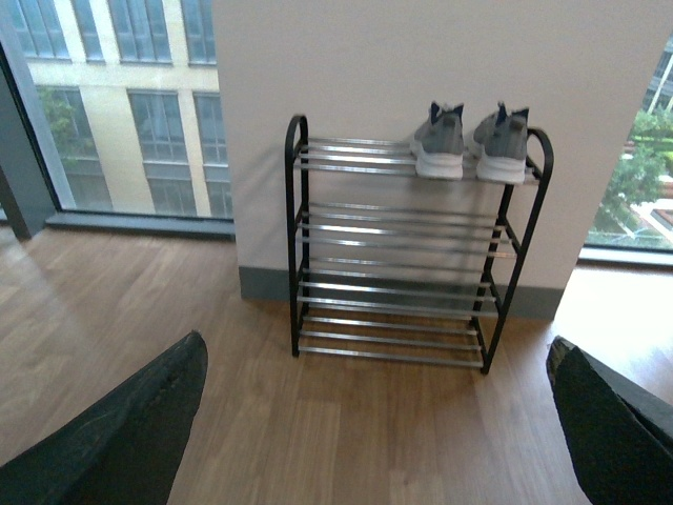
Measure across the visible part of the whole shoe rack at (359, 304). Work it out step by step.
Real span ~ 49.9 cm
Edges: (287, 238), (527, 251)
Apparent span = sqrt((527 - 287)**2 + (251 - 238)**2) = 240 px
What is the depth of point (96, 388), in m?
0.961
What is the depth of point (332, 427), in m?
0.868
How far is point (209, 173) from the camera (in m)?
1.507
